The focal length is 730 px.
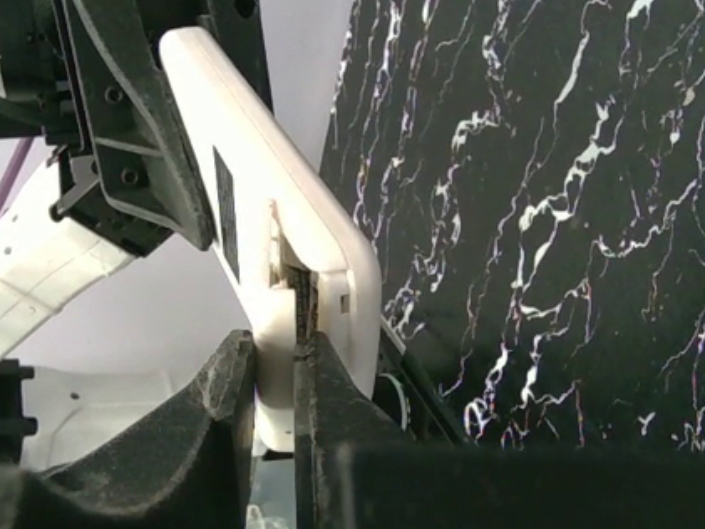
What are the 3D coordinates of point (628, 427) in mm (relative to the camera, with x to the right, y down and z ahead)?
(164, 98, 443)

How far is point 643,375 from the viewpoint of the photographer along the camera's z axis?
1.416 feet

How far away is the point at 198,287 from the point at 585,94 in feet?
1.877

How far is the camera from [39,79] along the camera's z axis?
0.308 metres

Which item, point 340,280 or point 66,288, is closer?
point 340,280

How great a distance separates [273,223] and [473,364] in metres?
0.458

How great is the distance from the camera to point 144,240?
0.386 metres

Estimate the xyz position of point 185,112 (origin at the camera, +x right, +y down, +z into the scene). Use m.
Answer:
(-0.049, -0.044, 0.207)

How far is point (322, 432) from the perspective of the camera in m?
0.089

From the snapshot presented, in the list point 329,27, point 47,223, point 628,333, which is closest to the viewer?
point 47,223

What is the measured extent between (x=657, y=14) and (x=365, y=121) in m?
0.362

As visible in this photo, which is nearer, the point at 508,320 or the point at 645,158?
the point at 645,158

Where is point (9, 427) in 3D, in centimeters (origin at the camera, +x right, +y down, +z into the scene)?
(-23.6, 11.2, 48.5)

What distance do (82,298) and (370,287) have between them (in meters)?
0.784

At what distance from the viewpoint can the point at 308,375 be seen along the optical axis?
0.370ft

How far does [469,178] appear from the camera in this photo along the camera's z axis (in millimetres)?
579

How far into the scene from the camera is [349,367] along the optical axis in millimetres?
140

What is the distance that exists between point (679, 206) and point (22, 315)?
1.230 feet

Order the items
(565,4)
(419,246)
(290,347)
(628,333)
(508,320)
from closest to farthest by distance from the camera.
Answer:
(290,347) < (628,333) < (565,4) < (508,320) < (419,246)

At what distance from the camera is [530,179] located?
516 millimetres

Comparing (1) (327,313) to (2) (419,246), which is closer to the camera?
(1) (327,313)

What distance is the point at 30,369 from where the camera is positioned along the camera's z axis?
0.517m

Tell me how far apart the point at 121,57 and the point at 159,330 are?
0.732m
